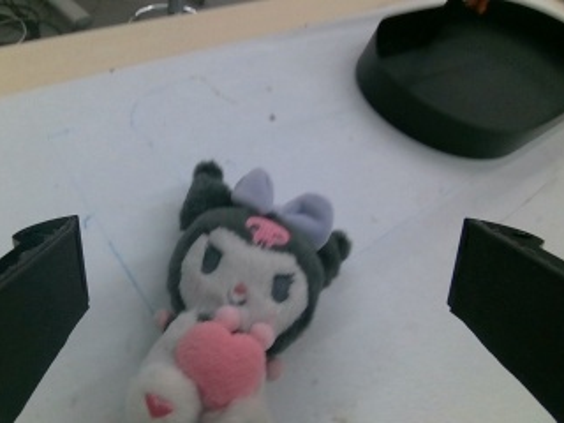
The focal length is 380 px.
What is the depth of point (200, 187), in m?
0.184
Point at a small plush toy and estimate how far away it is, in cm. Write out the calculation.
Pixel: (261, 251)
Edges: (167, 288), (305, 327)
Apparent span = √((305 − 167)² + (327 − 288)²) = 143 px
Real span ≈ 5.6 cm
Depth = focal length × real span ÷ apparent span = 380 × 5.6 ÷ 143 = 14.9 cm
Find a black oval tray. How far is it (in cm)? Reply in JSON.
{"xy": [471, 78], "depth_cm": 36.1}
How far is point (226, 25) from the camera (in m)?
0.369
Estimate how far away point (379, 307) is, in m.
0.201
